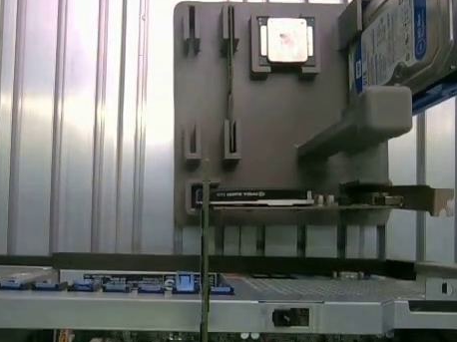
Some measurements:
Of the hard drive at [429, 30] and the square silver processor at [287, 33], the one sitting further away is the square silver processor.
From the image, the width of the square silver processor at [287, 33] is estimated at 0.038 meters.
